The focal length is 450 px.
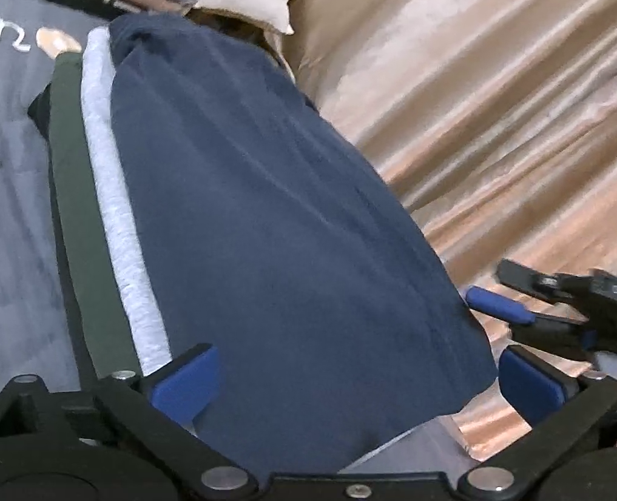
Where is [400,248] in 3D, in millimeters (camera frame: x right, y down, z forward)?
(64, -1, 313)

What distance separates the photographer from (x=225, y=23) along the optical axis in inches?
46.96

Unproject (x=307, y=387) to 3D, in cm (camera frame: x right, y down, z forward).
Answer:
(-0.1, 6.5, 21.0)

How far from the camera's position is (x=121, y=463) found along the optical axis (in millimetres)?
62

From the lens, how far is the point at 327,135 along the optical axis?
1.107 ft

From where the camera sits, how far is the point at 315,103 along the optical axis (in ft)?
3.845

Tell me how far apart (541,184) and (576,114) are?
6.81 inches

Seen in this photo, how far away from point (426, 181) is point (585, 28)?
1.776ft

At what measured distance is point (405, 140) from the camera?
1.044m

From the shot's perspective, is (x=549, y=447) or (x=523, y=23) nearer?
(x=549, y=447)

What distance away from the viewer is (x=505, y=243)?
931 millimetres

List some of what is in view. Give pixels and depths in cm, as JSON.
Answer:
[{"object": "folded navy garment", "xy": [256, 215], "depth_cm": 24.2}, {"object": "golden curtain", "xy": [590, 81], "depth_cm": 78.1}]

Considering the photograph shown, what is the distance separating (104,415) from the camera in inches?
3.13

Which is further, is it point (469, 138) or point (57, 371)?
point (469, 138)

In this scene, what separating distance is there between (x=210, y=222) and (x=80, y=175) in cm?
7.6

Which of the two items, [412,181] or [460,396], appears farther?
[412,181]

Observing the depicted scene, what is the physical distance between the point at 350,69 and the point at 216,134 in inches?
37.71

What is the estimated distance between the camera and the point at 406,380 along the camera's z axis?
0.263 meters
